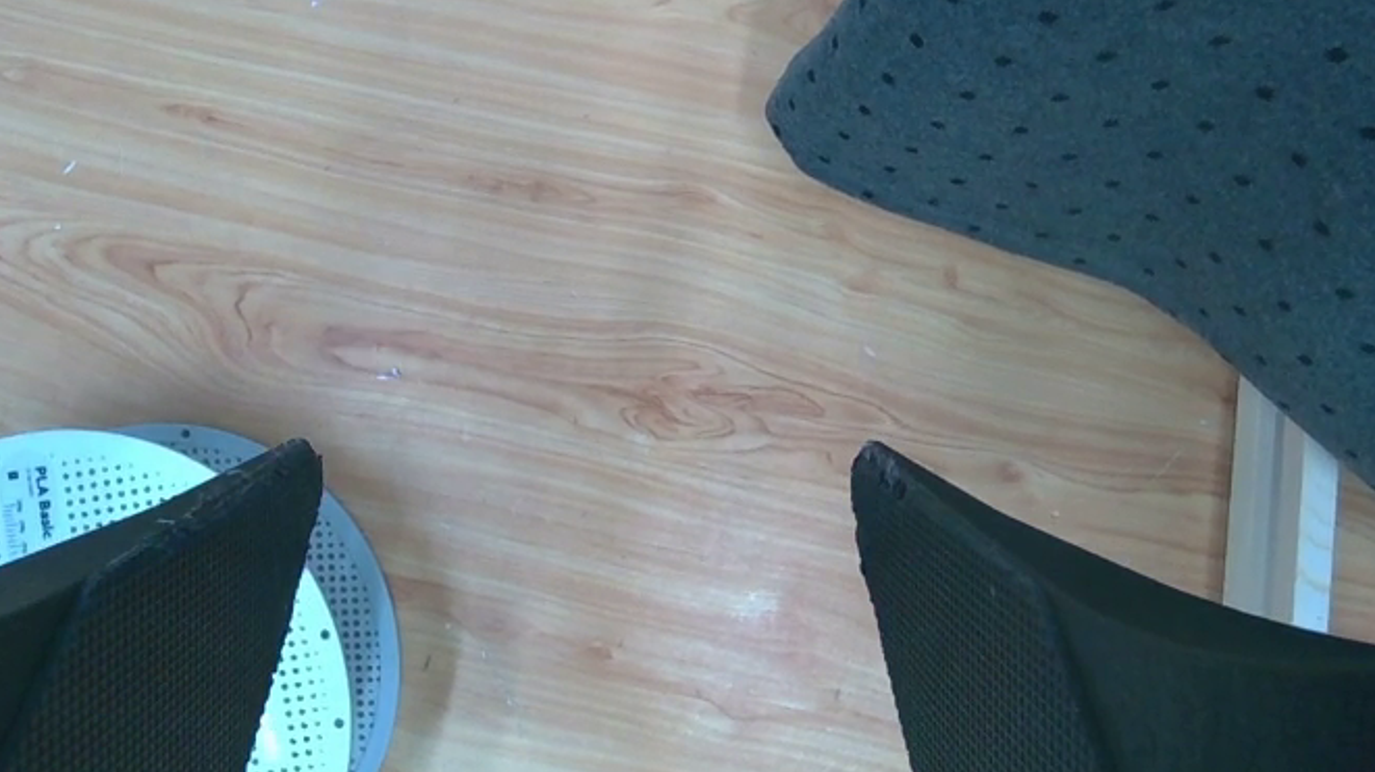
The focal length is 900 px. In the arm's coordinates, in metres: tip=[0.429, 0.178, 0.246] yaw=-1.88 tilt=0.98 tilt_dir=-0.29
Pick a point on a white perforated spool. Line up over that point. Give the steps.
White perforated spool: pixel (46, 483)
Going straight down, the gripper lands at: (619, 448)
Offset right in the picture ≈ -0.195 m
Offset up in the picture ≈ -0.013 m
Picture right, in the arm's axes = (cos(yaw), sin(yaw)) = (cos(-1.88), sin(-1.88)) = (-0.304, -0.953)
Picture up, in the arm's axes = (-sin(yaw), cos(yaw)) = (0.953, -0.304)
Move = offset right × picture right + offset up × picture up = -0.195 × (-0.304, -0.953) + (-0.013) × (0.953, -0.304) = (0.047, 0.190) m
Target = tip + move = (0.429, 0.178) + (0.047, 0.190) = (0.476, 0.368) m
Distance to move = √(0.047² + 0.190²) = 0.196 m
Lined up before the move (within 0.02 m)? 0.196 ≥ 0.02, so no
